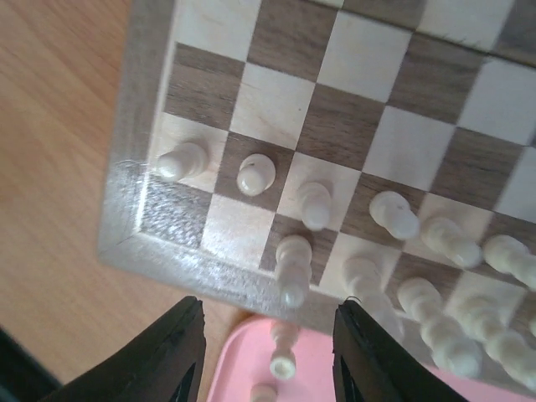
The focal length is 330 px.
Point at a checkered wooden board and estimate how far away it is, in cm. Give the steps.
Location: (363, 106)
Opposite edges: (328, 293), (394, 25)
Apparent span = sqrt((394 - 328)**2 + (293 - 25)**2) = 276 px
Actual span ~ 12.1 cm
Distance = focal length * actual span / apparent span = 330 * 12.1 / 276 = 14.5 cm
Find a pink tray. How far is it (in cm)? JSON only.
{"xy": [243, 368], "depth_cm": 20.3}
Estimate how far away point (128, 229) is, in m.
0.162
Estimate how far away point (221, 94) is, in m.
0.141
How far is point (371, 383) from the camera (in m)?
0.063
